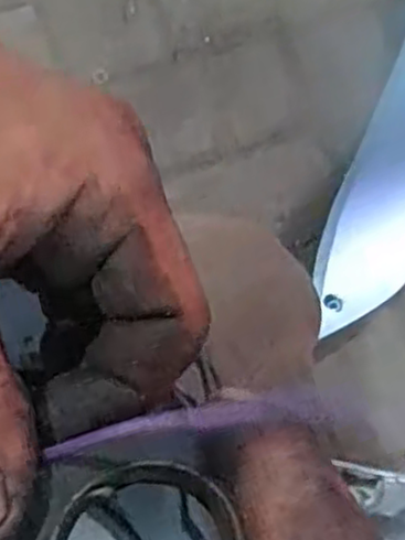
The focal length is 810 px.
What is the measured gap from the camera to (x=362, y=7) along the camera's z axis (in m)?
0.84

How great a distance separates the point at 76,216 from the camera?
0.507ft

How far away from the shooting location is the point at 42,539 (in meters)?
0.15

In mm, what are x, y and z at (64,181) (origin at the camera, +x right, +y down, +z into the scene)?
(-25, -16, 152)

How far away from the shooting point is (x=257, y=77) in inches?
32.16

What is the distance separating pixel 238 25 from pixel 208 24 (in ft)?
0.10

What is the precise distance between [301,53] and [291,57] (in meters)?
0.01

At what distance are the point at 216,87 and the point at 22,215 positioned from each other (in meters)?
0.69

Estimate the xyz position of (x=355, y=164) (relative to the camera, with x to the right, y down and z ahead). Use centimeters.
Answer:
(14.2, -9.6, 76.1)

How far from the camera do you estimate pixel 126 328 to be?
0.16 meters

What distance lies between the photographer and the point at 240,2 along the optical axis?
84.6cm

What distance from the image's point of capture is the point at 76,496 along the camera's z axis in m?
0.15

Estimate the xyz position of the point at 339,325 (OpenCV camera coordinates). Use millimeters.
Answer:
(121, 50, 713)

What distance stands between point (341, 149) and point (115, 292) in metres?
0.64

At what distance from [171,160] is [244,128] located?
77 millimetres

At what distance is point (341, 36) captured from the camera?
0.83m

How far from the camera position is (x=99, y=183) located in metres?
0.15

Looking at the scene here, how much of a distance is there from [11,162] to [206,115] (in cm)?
66.7
